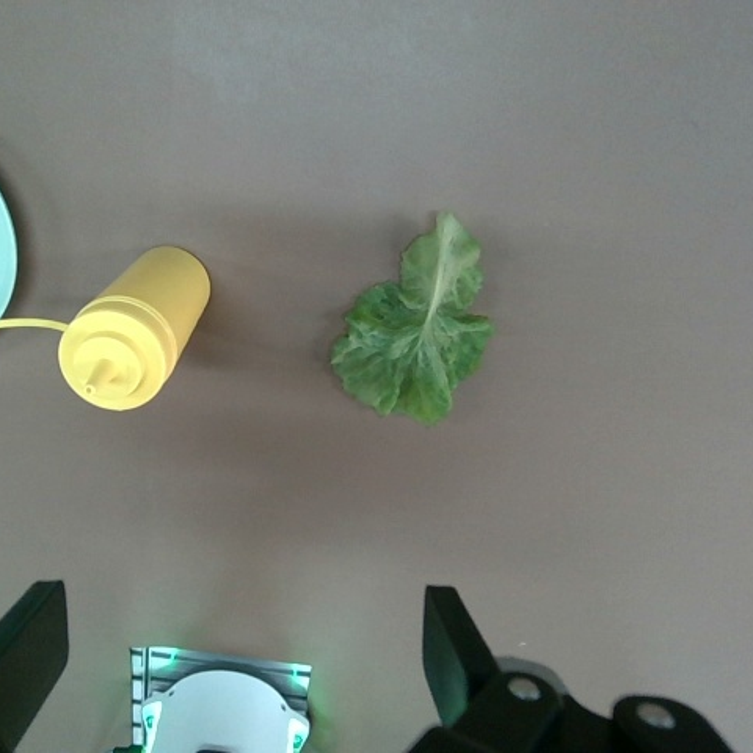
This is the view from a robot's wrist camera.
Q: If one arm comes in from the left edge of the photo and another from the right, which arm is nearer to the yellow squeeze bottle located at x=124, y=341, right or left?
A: left
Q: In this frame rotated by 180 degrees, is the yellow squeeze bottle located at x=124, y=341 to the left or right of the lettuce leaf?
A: right
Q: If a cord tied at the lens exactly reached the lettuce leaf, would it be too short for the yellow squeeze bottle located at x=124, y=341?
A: no
